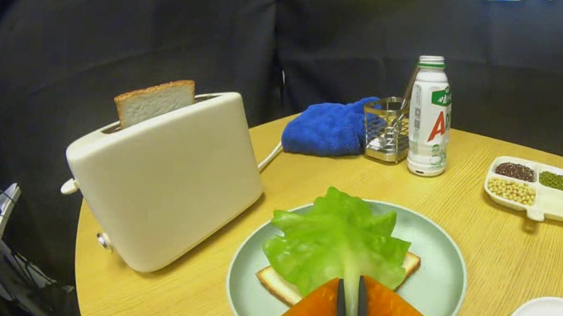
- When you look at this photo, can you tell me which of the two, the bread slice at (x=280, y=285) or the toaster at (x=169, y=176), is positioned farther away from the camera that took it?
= toaster
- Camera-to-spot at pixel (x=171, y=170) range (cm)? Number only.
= 26.7
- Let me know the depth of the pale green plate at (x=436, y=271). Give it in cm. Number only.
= 19.3
